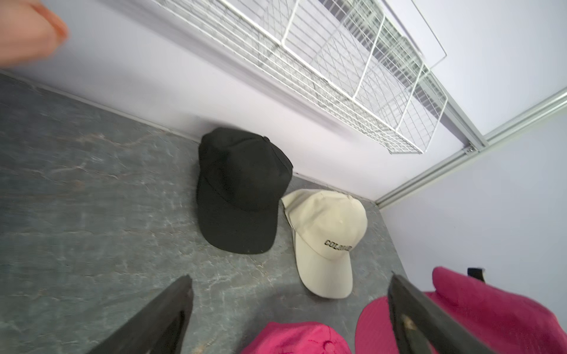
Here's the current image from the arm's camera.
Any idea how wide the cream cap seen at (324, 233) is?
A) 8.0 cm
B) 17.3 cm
B)
